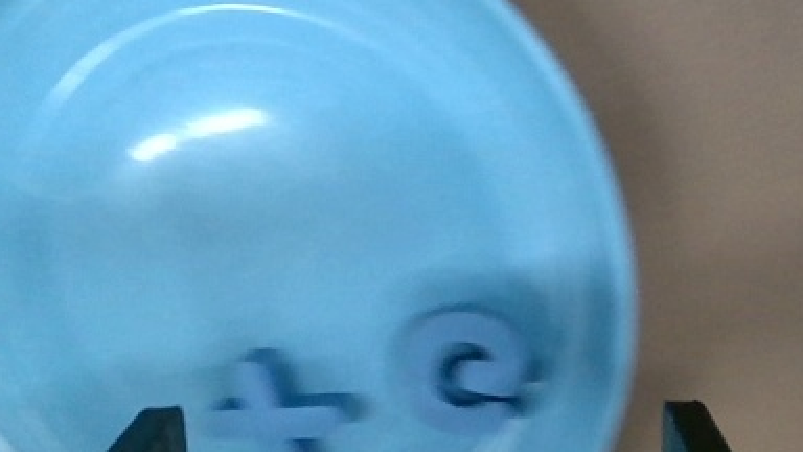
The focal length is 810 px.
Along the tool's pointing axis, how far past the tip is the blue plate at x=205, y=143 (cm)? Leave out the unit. 5.5
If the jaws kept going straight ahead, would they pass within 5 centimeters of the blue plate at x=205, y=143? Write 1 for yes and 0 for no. 0
